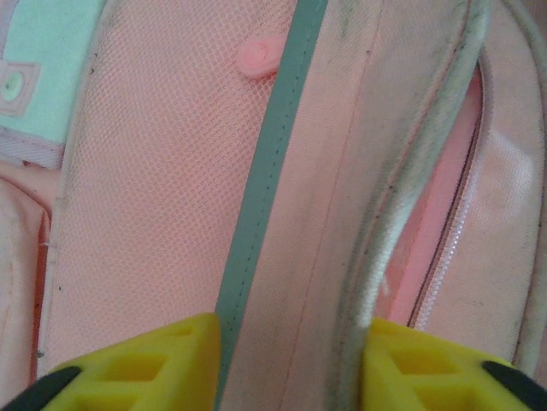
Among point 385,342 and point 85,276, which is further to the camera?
point 85,276

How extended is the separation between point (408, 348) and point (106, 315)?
110 millimetres

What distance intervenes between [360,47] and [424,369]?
3.72 inches

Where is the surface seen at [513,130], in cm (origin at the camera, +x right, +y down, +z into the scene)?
(8.0, -2.4, 11.1)

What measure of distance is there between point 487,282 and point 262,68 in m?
0.10

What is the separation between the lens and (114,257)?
0.423 feet

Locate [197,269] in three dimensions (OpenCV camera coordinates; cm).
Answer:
(-2.8, 2.4, 12.4)

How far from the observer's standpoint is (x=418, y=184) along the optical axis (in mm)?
82

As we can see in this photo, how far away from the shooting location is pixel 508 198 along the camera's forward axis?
0.11m

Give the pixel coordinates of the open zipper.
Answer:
[453, 248]

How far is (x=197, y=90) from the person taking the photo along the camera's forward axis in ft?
0.40

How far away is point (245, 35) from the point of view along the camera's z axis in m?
0.12

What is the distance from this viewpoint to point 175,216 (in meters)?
0.12

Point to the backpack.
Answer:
(154, 172)

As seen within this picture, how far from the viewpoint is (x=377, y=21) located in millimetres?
107

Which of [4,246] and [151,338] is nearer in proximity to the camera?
[151,338]

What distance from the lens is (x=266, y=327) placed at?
4.16 inches

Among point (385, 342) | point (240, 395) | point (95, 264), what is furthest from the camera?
point (95, 264)
